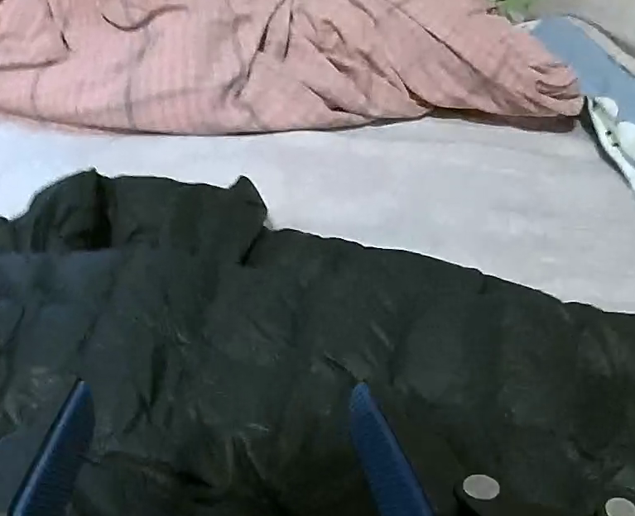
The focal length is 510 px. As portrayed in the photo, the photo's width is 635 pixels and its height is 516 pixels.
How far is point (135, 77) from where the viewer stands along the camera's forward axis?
439 mm

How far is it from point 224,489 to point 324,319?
0.334ft

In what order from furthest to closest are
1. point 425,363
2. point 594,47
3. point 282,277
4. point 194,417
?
point 594,47 > point 282,277 > point 425,363 > point 194,417

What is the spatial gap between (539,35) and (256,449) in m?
0.737

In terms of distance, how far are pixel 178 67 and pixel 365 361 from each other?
339 mm

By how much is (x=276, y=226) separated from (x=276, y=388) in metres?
0.157

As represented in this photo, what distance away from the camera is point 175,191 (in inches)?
13.19

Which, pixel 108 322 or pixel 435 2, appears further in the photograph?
pixel 435 2

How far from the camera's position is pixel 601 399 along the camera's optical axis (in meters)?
0.205

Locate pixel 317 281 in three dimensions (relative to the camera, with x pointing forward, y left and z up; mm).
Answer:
(273, 0, -13)

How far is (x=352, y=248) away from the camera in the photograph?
0.293 meters

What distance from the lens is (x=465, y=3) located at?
1.662 ft

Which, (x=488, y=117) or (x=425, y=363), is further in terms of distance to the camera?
(x=488, y=117)

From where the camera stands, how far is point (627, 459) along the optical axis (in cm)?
18.1

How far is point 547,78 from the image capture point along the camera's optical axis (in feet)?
1.568

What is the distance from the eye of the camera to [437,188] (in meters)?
0.414

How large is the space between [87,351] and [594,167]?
505mm

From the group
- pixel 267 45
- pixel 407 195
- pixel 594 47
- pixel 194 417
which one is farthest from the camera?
pixel 594 47

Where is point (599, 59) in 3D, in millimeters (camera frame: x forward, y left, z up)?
(566, -388, 255)

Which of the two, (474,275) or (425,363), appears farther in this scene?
(474,275)

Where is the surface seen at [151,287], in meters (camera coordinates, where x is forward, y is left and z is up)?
(0.261, 0.088, -0.016)

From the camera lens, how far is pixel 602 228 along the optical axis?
1.311ft

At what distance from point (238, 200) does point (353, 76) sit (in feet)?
0.764
